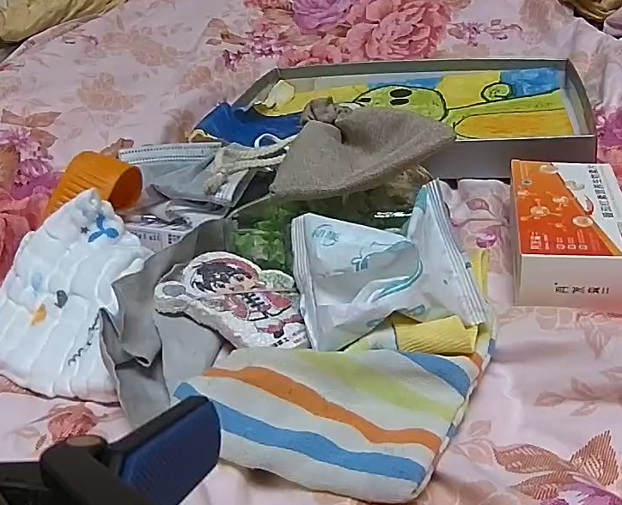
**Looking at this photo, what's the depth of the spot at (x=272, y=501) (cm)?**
26

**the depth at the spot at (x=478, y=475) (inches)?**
10

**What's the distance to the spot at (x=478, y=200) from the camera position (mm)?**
481

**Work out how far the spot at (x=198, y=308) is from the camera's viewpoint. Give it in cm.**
34

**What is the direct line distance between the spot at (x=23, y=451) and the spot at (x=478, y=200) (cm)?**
37

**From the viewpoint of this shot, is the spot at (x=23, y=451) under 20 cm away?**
no

